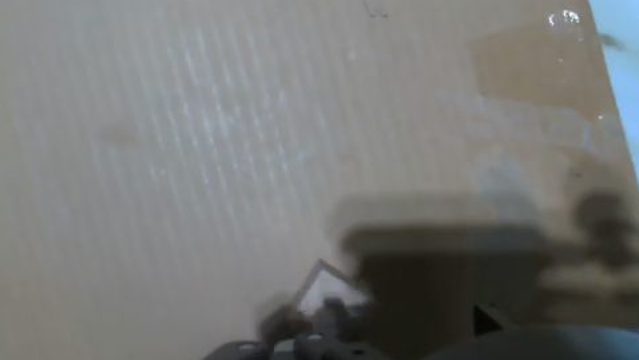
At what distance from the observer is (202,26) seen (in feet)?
0.955

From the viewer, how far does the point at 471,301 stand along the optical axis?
0.301 m

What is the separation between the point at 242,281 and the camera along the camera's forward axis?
0.295 meters

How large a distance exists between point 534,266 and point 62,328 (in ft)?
0.763

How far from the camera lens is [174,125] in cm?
29.1

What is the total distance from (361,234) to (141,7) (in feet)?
0.503

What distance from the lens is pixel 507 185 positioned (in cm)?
30.0

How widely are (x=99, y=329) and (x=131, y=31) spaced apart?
145 millimetres

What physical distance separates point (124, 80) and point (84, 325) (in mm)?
120

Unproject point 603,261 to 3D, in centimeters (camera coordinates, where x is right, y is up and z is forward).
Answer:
(14.1, -4.0, 30.5)

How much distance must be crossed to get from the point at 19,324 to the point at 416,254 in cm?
19.5

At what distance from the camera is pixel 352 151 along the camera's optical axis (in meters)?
0.296

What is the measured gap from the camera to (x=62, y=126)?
0.288 m

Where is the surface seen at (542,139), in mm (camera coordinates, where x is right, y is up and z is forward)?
(109, 20, 301)

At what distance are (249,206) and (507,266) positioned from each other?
131mm

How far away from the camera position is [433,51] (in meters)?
0.297

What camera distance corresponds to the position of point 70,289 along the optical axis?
0.290 meters

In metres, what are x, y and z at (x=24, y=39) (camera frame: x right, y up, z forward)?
(-0.141, 0.067, 0.287)
